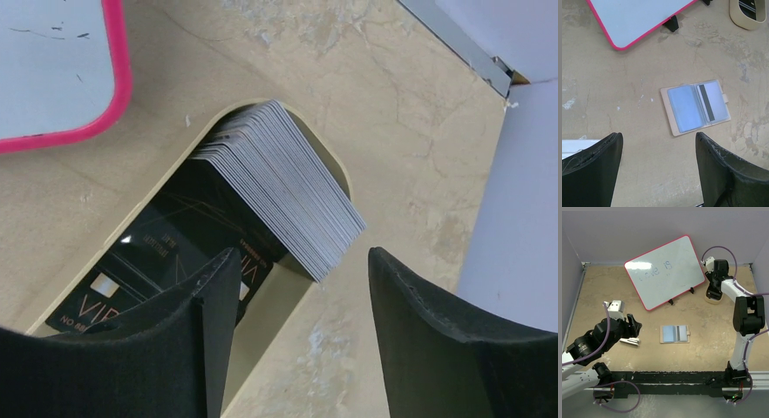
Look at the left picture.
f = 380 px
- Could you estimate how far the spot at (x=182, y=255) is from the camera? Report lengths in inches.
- About 8.0 inches
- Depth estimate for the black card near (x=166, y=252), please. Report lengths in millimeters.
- About 199 millimeters
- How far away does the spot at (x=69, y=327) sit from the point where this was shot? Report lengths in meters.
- About 0.182 meters
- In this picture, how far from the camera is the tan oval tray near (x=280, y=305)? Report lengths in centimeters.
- About 21.4 centimeters
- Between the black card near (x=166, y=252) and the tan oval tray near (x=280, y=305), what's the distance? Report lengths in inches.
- About 2.7 inches
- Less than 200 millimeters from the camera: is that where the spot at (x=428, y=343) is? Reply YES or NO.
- YES
